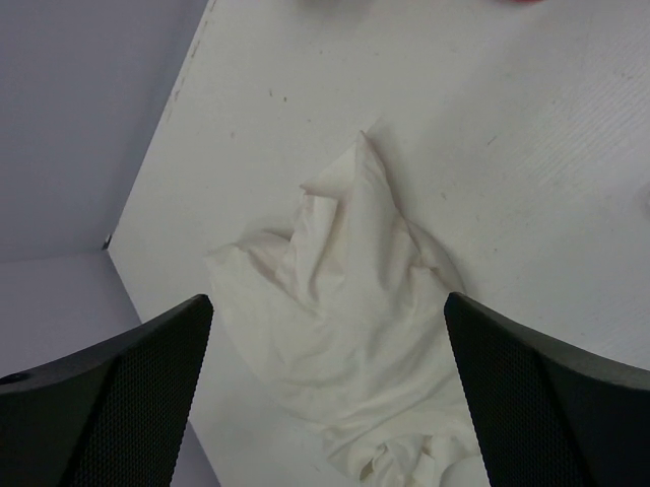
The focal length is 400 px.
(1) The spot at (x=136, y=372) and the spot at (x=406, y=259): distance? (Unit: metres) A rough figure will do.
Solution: About 0.30 m, straight-line.
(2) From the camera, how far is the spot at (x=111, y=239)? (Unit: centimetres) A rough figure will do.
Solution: Roughly 85 cm from the viewpoint.
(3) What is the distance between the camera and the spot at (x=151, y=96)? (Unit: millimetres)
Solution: It's roughly 656 mm from the lens.
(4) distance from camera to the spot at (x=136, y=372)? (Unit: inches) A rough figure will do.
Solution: Maybe 4 in.
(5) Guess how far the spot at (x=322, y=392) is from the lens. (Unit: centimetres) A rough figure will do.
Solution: It's roughly 44 cm from the lens.
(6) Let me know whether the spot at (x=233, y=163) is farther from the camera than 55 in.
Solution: nope
